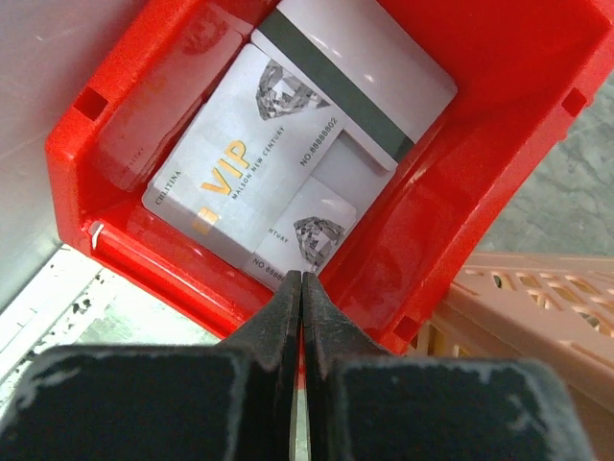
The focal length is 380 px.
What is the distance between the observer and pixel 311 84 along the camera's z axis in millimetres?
168

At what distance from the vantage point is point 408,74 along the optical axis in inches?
6.96

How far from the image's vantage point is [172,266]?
0.469ft

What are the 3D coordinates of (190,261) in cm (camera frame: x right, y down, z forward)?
(-4.7, 1.2, 15.3)

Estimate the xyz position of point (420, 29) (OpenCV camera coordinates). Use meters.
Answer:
(0.052, -0.092, 0.168)

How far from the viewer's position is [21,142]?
108mm

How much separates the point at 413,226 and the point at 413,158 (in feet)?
0.161

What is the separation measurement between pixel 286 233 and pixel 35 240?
114 mm

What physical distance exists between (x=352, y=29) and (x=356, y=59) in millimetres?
13

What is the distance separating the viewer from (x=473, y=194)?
124 mm

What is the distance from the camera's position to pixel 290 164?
0.558 feet

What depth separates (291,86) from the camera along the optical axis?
167mm

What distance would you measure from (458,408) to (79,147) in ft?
0.369

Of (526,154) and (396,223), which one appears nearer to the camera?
(526,154)

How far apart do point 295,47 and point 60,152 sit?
0.106 metres

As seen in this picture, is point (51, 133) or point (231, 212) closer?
point (51, 133)

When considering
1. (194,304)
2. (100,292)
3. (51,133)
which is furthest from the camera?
(100,292)

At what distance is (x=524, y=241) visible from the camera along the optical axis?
20.6cm

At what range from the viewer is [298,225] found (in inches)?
6.92

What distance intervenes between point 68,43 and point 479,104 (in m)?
0.150

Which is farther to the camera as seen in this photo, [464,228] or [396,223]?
[396,223]

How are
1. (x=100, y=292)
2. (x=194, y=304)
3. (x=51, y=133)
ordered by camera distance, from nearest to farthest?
(x=51, y=133) → (x=194, y=304) → (x=100, y=292)

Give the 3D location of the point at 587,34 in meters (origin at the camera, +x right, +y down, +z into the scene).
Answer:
(0.091, -0.064, 0.120)
